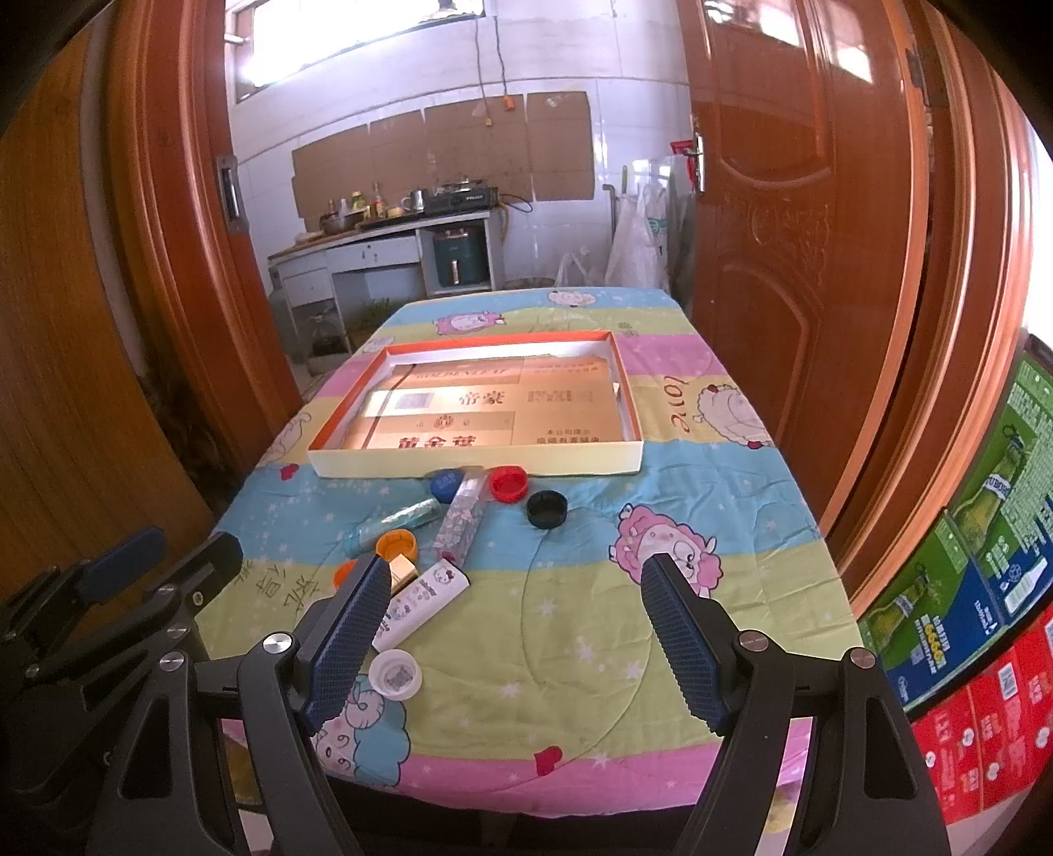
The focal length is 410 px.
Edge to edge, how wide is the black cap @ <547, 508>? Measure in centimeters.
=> Roughly 3.2 centimeters.
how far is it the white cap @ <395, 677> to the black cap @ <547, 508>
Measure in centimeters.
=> Roughly 15.9 centimeters.
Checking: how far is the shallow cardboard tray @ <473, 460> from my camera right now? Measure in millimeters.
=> Roughly 330 millimeters.
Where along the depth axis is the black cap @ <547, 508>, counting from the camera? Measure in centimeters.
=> Roughly 29.5 centimeters.
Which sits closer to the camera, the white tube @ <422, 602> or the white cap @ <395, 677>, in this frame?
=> The white cap.
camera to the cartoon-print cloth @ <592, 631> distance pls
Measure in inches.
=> Roughly 8.7 inches.
